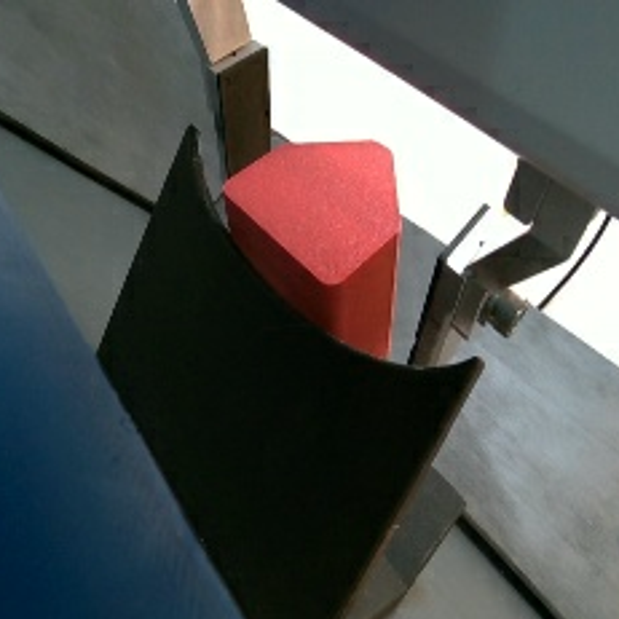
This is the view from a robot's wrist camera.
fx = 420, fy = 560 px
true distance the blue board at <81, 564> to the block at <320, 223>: 89 mm
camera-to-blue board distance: 91 mm
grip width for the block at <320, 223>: 49 mm
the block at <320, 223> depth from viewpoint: 125 mm
